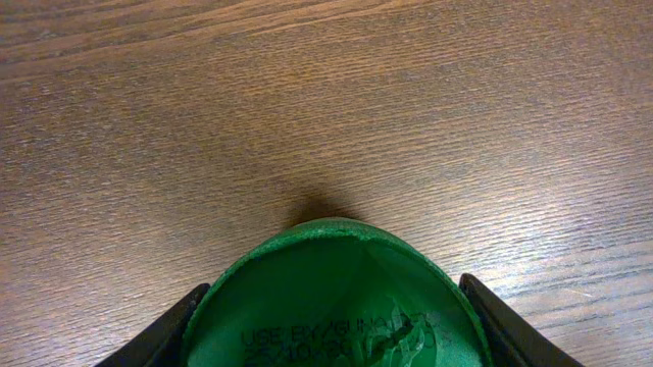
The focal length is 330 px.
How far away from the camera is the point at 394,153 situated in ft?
0.500

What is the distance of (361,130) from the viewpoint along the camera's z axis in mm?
150

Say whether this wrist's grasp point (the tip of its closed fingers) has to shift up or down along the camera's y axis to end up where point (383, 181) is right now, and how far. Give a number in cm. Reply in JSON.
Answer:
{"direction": "up", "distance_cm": 3.5}

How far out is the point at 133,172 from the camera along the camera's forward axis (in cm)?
14.6

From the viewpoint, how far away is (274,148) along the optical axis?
149 millimetres

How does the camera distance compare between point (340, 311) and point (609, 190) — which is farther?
point (609, 190)

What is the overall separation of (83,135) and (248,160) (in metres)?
0.072

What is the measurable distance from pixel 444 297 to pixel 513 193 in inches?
4.37

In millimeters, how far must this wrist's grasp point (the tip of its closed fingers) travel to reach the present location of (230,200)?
75

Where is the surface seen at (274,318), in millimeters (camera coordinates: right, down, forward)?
(-11, 27, 66)

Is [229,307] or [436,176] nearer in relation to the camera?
[229,307]

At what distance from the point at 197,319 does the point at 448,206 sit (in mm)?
122

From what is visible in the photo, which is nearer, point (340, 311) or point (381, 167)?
point (340, 311)

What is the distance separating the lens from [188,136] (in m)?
0.146

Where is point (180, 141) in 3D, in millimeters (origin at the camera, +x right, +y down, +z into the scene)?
(-65, -19, 146)

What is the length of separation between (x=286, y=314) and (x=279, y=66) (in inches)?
4.38

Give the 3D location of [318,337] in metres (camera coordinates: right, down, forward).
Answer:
(-0.002, 0.031, 0.066)

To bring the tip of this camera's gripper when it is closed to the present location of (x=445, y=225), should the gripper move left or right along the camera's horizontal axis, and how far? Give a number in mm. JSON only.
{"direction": "right", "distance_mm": 57}

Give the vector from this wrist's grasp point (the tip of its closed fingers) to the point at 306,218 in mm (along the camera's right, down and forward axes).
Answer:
(-9, -18, 58)

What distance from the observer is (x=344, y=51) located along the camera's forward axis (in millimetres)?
146

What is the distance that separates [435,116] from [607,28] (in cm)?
9.1

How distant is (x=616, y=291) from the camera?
0.549ft

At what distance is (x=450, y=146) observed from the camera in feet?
0.504

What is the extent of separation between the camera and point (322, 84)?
147mm

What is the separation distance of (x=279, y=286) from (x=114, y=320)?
13.1cm
